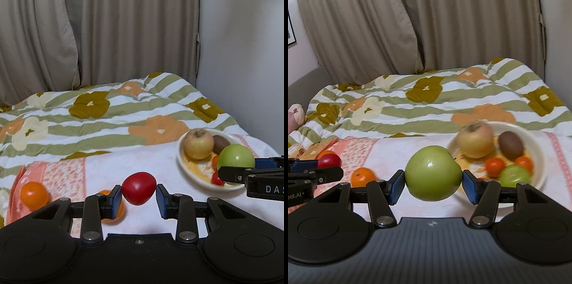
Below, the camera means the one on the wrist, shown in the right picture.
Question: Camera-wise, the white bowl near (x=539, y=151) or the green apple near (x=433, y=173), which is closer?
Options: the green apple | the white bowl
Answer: the green apple

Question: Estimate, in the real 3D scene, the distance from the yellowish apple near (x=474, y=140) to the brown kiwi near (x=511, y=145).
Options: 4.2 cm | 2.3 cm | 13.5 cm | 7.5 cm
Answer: 7.5 cm

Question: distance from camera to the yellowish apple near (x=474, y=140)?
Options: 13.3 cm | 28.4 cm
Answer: 28.4 cm

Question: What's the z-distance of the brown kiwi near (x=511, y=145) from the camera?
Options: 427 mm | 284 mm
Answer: 284 mm

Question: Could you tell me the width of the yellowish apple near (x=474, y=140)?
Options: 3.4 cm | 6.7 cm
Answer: 6.7 cm

